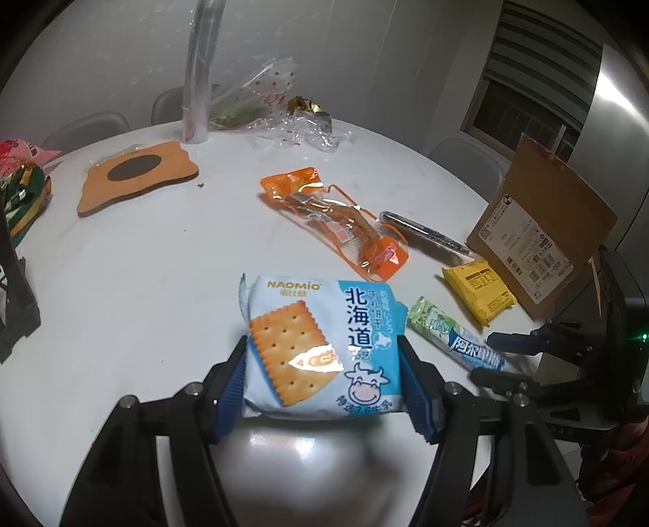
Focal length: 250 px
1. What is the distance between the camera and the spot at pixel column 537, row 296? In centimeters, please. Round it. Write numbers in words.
Twenty-three centimetres
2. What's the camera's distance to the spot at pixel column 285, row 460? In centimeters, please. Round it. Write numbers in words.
Eleven centimetres
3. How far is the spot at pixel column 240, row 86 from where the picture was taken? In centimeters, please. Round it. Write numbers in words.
Thirty-six centimetres
